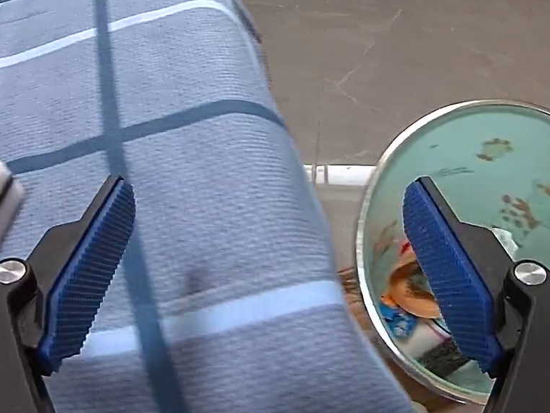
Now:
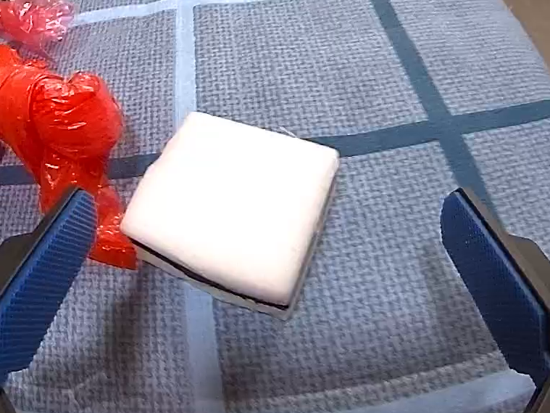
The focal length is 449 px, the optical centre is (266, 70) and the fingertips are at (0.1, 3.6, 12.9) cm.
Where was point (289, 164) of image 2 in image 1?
out of view
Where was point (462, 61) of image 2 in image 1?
[150, 81]
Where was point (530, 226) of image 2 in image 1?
[156, 213]
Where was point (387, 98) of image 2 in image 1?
[79, 121]
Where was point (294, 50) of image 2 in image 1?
[31, 95]
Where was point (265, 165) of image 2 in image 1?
out of view
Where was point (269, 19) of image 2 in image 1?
[23, 74]
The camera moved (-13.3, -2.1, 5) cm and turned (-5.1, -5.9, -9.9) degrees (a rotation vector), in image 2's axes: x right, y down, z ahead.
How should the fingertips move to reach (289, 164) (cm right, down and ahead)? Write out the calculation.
In image 1: out of view, so can't triangulate
Depth by eye ≈ 13.9 cm
Right of the camera = (x − centre x) × depth / focal length = (289 − 266) × 13.9 / 449 = 0.7 cm
Down from the camera = (y − centre y) × depth / focal length = (164 − 70) × 13.9 / 449 = 2.9 cm
Offset = (right, down, depth) − fingertips = (0.7, 2.9, 13.9) − (0.1, 3.6, 12.9) = (0.6, -0.7, 1.0) cm
Is that point where the fingertips would close? maybe
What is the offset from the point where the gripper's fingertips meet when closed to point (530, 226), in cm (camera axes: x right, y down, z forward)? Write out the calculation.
In image 1: (156, 213)
Lens distortion: too large to triangulate
Depth by eye ≈ 13.8 cm
Right of the camera ≈ 9.8 cm
Down from the camera ≈ 5.8 cm
Offset = (right, down, depth) − fingertips = (9.8, 5.8, 13.8) − (0.1, 3.6, 12.9) = (9.7, 2.2, 0.9) cm
Is that point where the fingertips would close? no
